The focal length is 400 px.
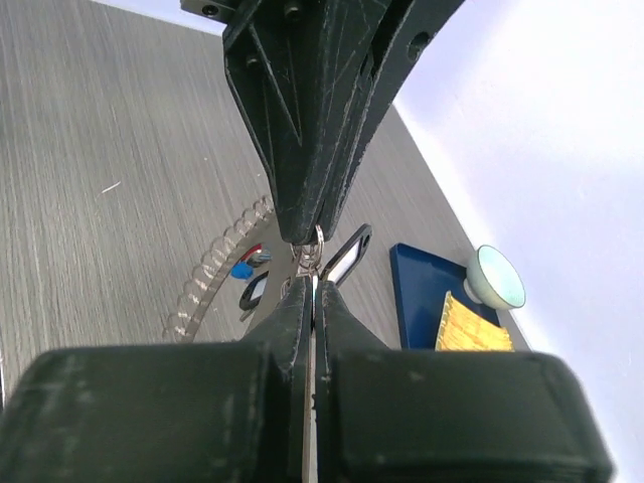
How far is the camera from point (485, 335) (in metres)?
0.586

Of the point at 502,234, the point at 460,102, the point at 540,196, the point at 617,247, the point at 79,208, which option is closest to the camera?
the point at 79,208

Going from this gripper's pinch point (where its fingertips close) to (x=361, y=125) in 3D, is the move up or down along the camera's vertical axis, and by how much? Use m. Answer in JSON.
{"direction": "up", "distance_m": 0.058}

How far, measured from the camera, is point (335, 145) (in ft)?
0.441

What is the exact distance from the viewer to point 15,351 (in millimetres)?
300

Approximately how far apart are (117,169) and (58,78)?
0.438ft

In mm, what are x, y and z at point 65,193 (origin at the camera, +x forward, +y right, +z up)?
(382, -252, 47)

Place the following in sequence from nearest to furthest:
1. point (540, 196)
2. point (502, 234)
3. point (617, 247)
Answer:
point (617, 247) < point (540, 196) < point (502, 234)

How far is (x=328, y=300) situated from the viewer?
11.4cm

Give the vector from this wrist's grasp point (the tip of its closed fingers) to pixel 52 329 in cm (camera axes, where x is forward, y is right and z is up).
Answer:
(17.1, -21.9, -5.5)

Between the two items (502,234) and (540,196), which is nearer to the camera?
(540,196)

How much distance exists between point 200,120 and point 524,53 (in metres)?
0.565

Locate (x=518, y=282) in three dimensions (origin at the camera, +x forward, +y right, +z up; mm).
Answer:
(654, 326, -69)

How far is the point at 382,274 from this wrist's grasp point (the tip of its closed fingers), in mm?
430

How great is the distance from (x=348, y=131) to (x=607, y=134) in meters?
0.642

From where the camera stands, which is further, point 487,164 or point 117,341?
point 487,164

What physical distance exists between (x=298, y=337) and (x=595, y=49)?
2.433ft

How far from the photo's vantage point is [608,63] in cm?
59.2

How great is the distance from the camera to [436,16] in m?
0.123

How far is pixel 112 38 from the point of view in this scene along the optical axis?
1.705 feet

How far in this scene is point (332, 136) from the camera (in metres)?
0.132

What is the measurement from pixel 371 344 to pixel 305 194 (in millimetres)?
72

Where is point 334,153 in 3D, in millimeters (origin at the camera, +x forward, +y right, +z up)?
(136, 4, 30)

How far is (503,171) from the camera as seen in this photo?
0.726 m

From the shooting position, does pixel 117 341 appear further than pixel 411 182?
No

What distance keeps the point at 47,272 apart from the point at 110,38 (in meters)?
0.349

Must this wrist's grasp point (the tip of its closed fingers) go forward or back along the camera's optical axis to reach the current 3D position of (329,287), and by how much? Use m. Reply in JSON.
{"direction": "back", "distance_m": 0.022}
